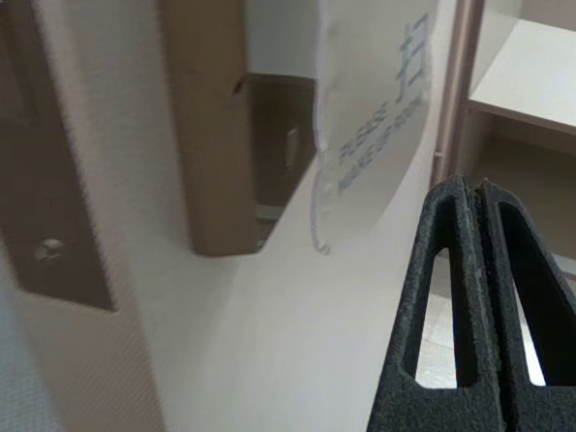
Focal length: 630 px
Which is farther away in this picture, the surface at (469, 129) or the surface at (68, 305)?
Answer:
Given the surface at (469, 129) and the surface at (68, 305), the farther one from the lens is the surface at (469, 129).
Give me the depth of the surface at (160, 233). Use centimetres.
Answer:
The surface at (160, 233) sits 18.5 cm from the camera.
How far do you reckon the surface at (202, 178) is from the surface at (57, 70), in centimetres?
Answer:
The Euclidean distance from the surface at (202, 178) to the surface at (57, 70) measures 5.6 cm.
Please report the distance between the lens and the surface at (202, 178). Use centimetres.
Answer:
The range from the camera to the surface at (202, 178) is 18.7 cm.
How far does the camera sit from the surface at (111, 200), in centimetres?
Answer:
The distance from the camera to the surface at (111, 200) is 16.2 cm.
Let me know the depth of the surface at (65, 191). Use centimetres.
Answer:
From where the picture was taken, the surface at (65, 191) is about 16.1 cm away.
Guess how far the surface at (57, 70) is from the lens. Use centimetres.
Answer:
Seen from the camera, the surface at (57, 70) lies at a depth of 13.9 cm.
